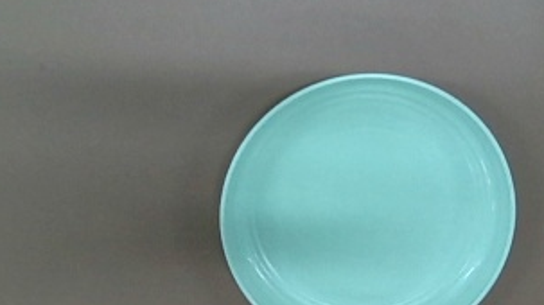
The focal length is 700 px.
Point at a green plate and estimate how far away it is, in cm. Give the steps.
Pixel: (368, 207)
Opposite edges: (221, 213), (514, 213)
Apparent span = 514 - 221 = 293 px
True span ≈ 19.6 cm
Distance from the camera = focal length * true span / apparent span = 700 * 19.6 / 293 = 46.8 cm
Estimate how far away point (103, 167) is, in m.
0.47
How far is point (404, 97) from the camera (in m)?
0.46
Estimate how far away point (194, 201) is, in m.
0.48
